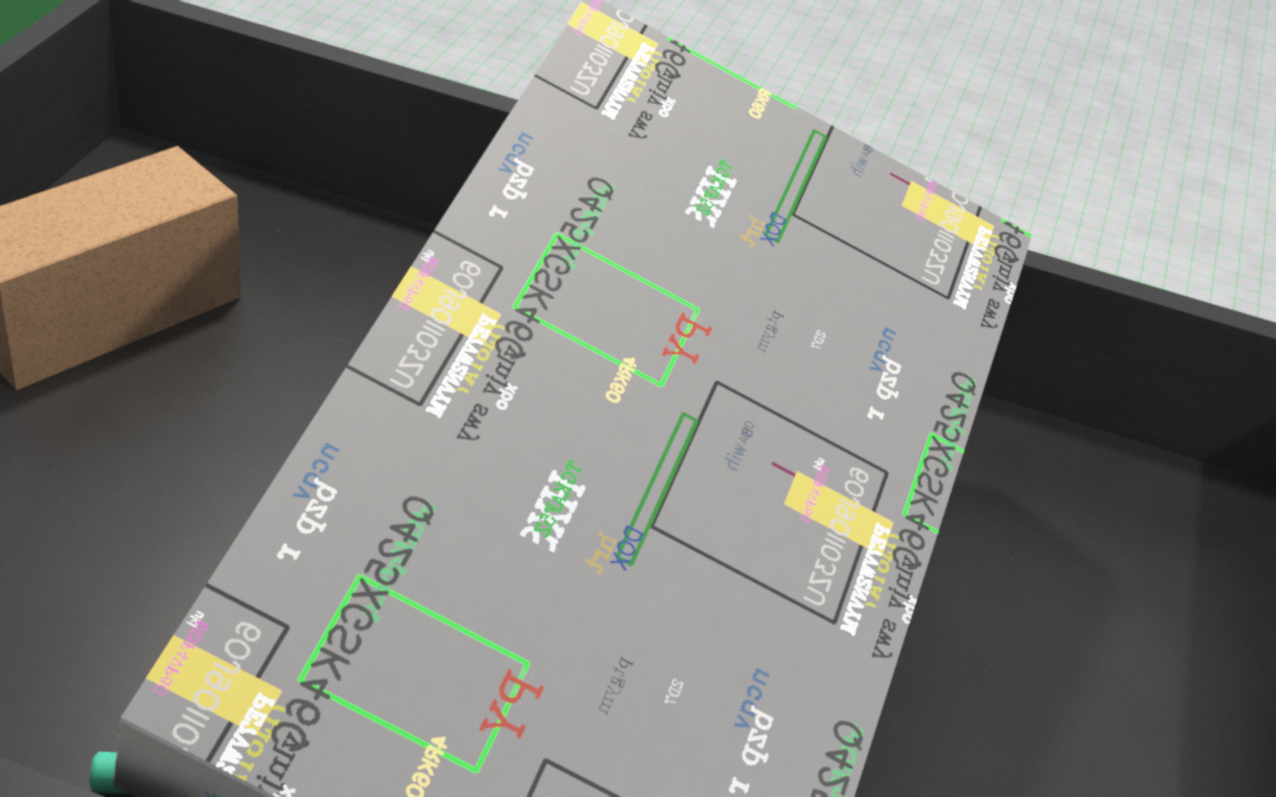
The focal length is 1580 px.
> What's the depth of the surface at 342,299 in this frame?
70.3cm
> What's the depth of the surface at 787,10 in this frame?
235.1cm
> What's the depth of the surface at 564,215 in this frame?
52.8cm
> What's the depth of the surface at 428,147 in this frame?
72.9cm
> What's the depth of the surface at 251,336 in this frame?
67.6cm
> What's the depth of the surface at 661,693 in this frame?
45.2cm
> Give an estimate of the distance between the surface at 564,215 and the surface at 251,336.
20.7cm
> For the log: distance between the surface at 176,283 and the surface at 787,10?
181.9cm
